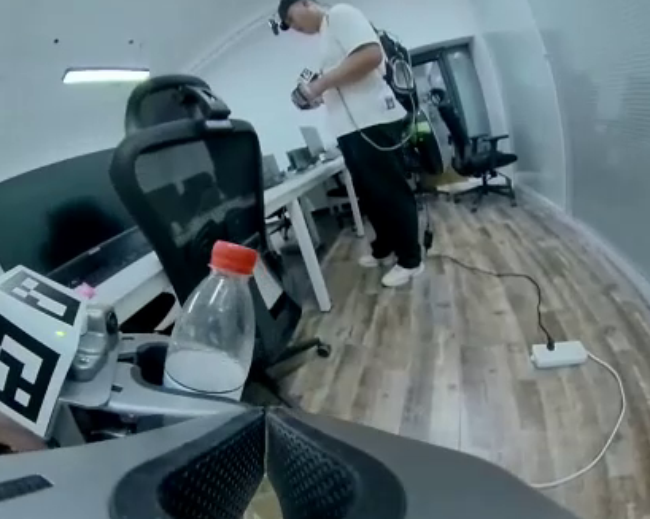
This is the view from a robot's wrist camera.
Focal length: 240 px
estimated depth of the surface at [104, 308]: 12.2 cm.
bottle pixel: [210, 326]
